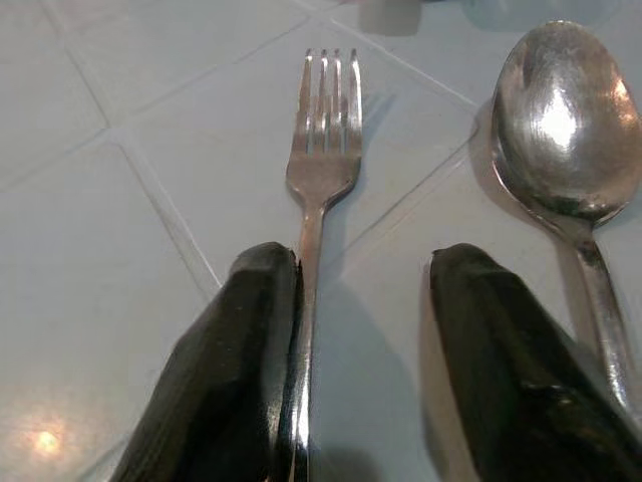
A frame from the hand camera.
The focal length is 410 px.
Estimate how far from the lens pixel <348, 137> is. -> 13 cm.
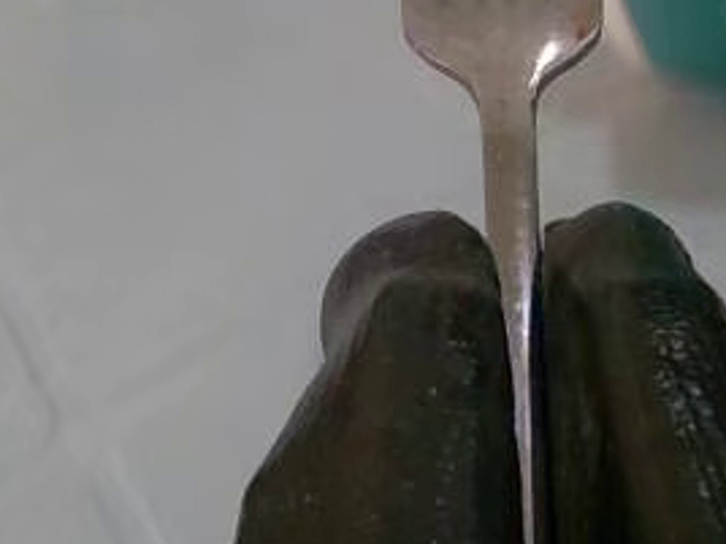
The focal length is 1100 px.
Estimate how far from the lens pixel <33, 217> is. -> 25 cm.
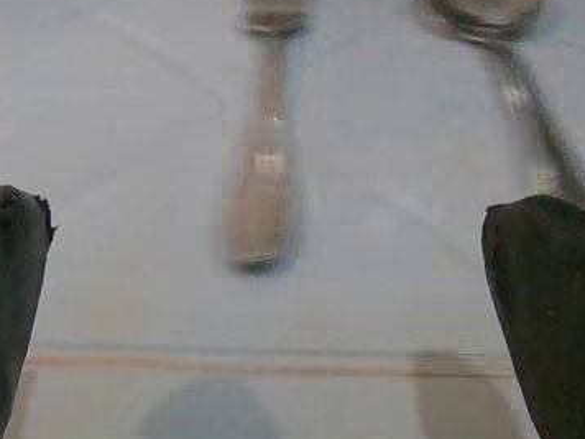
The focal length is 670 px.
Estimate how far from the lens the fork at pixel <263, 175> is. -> 17 cm.
